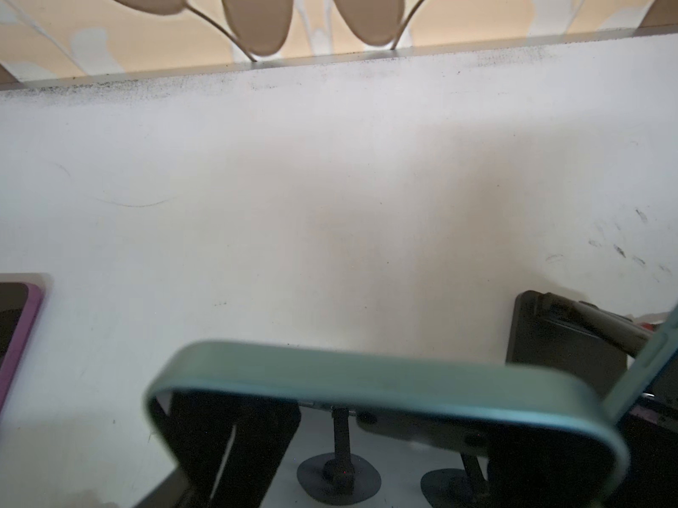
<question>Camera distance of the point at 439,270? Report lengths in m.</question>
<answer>0.215</answer>
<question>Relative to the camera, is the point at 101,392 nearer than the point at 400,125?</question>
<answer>yes</answer>
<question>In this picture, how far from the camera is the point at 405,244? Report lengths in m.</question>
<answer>0.226</answer>
